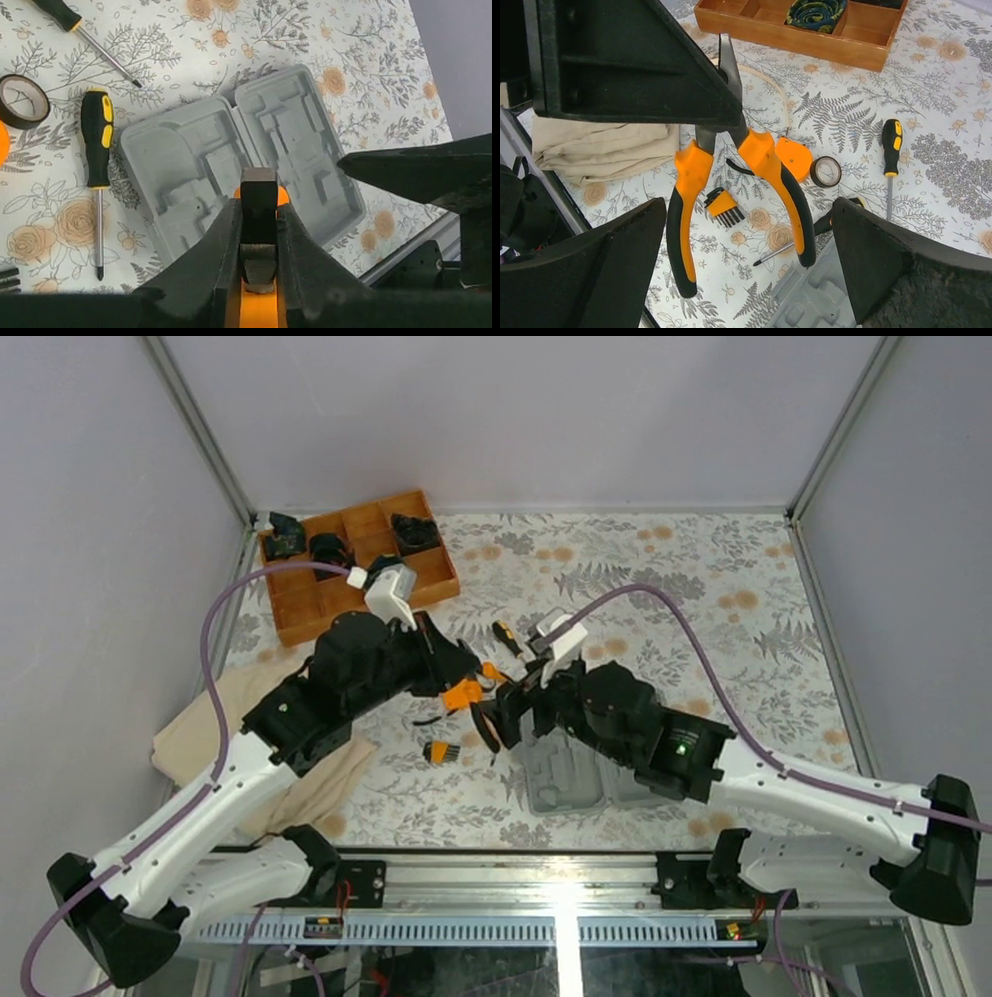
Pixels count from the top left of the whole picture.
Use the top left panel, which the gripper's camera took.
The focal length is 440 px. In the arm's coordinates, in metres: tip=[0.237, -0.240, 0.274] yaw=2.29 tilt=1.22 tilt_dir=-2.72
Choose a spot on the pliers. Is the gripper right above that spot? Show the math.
Pliers: pixel (259, 318)
Going straight down, the gripper lands at: (55, 240)
Offset right in the picture: about 0.009 m
Offset up in the picture: about -0.036 m
Picture right, in the arm's axes = (cos(yaw), sin(yaw)) = (cos(2.29), sin(2.29)) = (-0.659, 0.752)
Picture up, in the arm's axes = (-sin(yaw), cos(yaw)) = (-0.752, -0.659)
Move = offset right * picture right + offset up * picture up = 0.009 * (-0.659, 0.752) + (-0.036) * (-0.752, -0.659) = (0.021, 0.030) m
Target = tip + move = (0.237, -0.240) + (0.021, 0.030) = (0.258, -0.210) m
Distance to move = sqrt(0.021^2 + 0.030^2) = 0.037 m
Lined up (within 0.02 m)? 0.037 >= 0.02, so no
